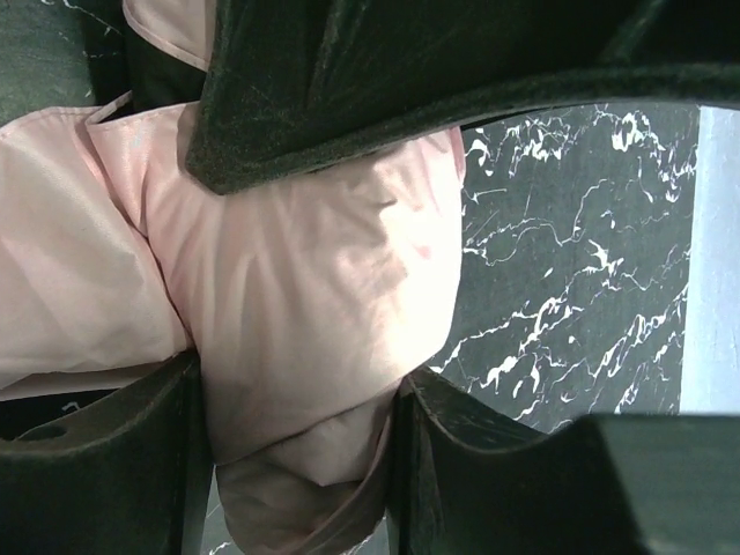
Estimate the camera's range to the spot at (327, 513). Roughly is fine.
Its depth is about 0.11 m.

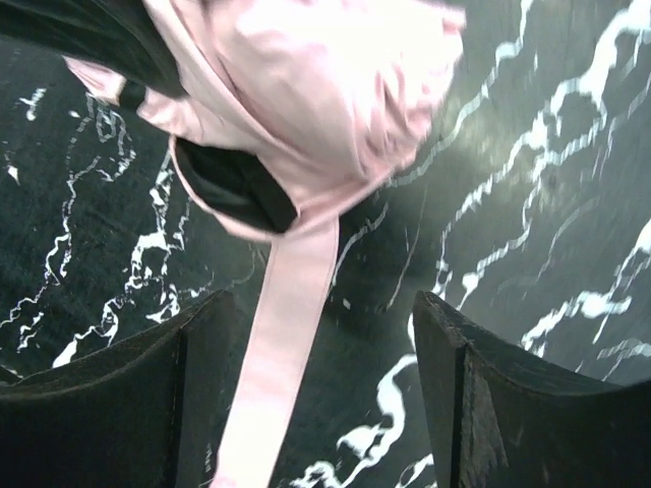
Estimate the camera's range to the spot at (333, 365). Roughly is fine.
Its depth is about 0.21 m.

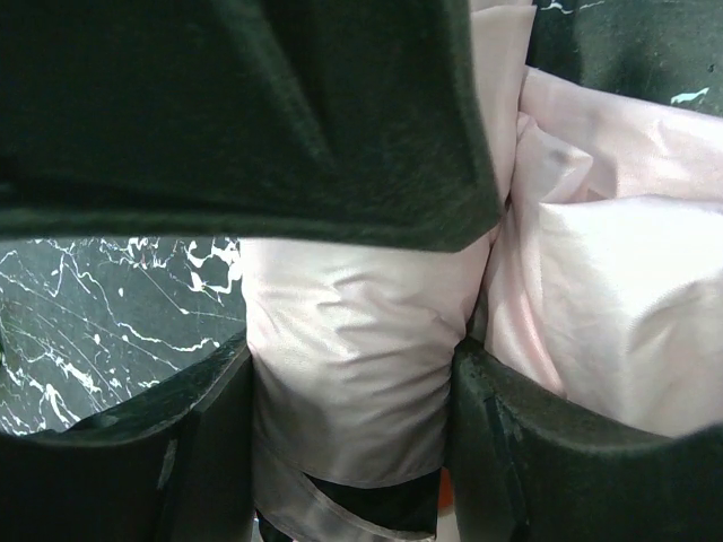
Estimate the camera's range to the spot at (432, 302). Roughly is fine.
Its depth is about 0.10 m.

